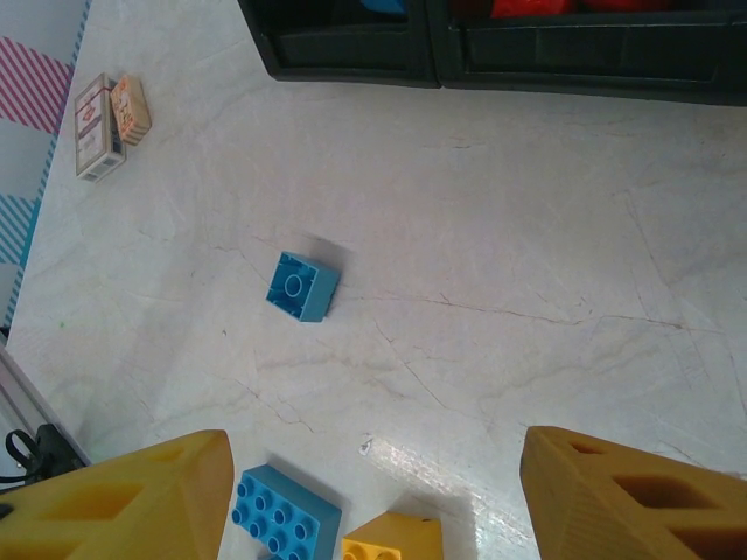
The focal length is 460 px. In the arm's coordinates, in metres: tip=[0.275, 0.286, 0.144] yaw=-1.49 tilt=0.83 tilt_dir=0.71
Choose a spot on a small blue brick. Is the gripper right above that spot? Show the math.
Small blue brick: at (297, 524)
Going straight down, the gripper lands at: (538, 403)
Offset right in the picture ~ -0.125 m
Offset up in the picture ~ -0.065 m
Picture right, in the arm's axes = (cos(yaw), sin(yaw)) = (cos(-1.49), sin(-1.49)) = (0.081, -0.997)
Picture up, in the arm's axes = (-sin(yaw), cos(yaw)) = (0.997, 0.081)
Move = offset right * picture right + offset up * picture up = -0.125 * (0.081, -0.997) + (-0.065) * (0.997, 0.081) = (-0.075, 0.119) m
New position = tip + move = (0.275, 0.286) + (-0.075, 0.119) = (0.200, 0.405) m
Length of the move = sqrt((-0.075)**2 + 0.119**2) = 0.141 m
Lined up (within 0.02 m)? 0.141 >= 0.02, so no
